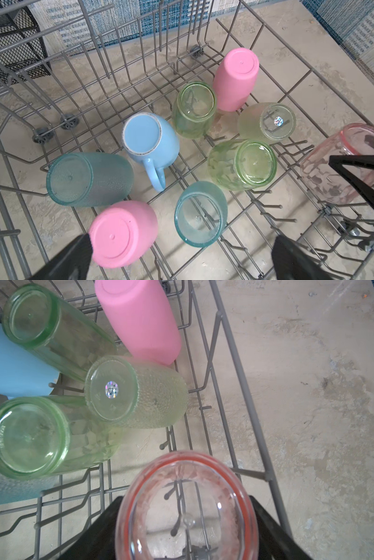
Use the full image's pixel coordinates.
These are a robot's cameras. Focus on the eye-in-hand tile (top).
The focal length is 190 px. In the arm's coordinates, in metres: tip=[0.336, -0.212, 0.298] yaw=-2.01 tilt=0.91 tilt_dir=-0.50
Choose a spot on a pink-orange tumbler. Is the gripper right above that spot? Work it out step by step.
Pink-orange tumbler: pixel (319, 174)
Going straight down, the gripper lands at: (166, 237)
Error right in the picture ~ 0.226 m
Error up in the picture ~ 0.079 m
Picture right, in the arm's axes = (cos(yaw), sin(yaw)) = (cos(-2.01), sin(-2.01)) = (-0.425, -0.905)
Picture up, in the arm's axes = (-sin(yaw), cos(yaw)) = (0.905, -0.425)
Move = error right * picture right + error up * picture up = 0.226 * (-0.425, -0.905) + 0.079 * (0.905, -0.425) = (-0.025, -0.238) m
Target = tip + move = (0.336, -0.212) + (-0.025, -0.238) = (0.311, -0.450) m
Length of the move = sqrt((-0.025)**2 + (-0.238)**2) = 0.239 m
Lined up (within 0.02 m)? 0.239 >= 0.02, so no
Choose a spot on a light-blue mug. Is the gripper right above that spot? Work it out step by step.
Light-blue mug: pixel (151, 139)
Going straight down, the gripper lands at: (166, 237)
Error right in the picture ~ -0.025 m
Error up in the picture ~ 0.114 m
Picture right, in the arm's axes = (cos(yaw), sin(yaw)) = (cos(-2.01), sin(-2.01)) = (-0.425, -0.905)
Picture up, in the arm's axes = (-sin(yaw), cos(yaw)) = (0.905, -0.425)
Move = error right * picture right + error up * picture up = -0.025 * (-0.425, -0.905) + 0.114 * (0.905, -0.425) = (0.114, -0.026) m
Target = tip + move = (0.336, -0.212) + (0.114, -0.026) = (0.450, -0.238) m
Length of the move = sqrt(0.114**2 + (-0.026)**2) = 0.117 m
Lined up (within 0.02 m)? 0.117 >= 0.02, so no
